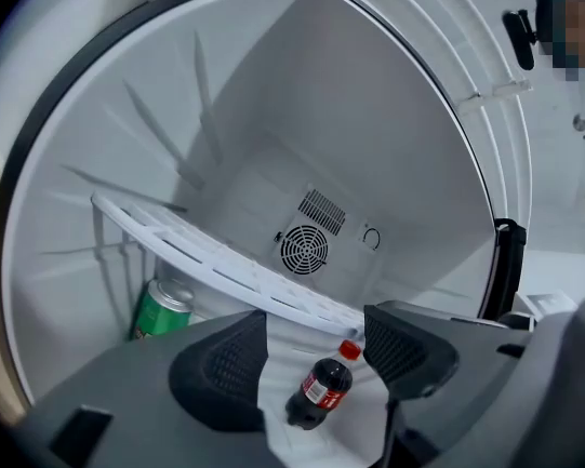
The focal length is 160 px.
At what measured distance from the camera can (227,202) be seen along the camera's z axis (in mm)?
227

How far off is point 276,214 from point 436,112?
229mm

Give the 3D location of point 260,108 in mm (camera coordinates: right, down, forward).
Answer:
(-44, -152, 168)

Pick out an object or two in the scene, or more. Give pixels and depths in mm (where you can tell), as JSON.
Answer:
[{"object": "round fan grille", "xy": [304, 249], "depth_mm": 250}, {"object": "bottle", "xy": [320, 387]}]

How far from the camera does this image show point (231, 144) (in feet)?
0.595

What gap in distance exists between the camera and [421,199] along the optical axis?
0.588 ft

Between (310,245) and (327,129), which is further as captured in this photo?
(310,245)

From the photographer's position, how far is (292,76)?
0.120 meters

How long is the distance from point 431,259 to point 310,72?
312 mm

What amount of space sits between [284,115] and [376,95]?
0.393 ft

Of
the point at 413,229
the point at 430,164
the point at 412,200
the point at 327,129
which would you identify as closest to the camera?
the point at 430,164

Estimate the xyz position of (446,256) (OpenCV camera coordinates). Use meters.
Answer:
(0.243, 0.041, 0.192)

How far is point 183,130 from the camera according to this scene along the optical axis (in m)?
0.092

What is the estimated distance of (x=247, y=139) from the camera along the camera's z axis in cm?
21.5

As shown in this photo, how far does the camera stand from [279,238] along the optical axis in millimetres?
250

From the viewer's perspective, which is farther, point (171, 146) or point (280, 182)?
point (280, 182)

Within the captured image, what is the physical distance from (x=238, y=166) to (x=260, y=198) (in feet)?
0.184

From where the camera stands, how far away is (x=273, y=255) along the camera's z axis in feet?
0.807
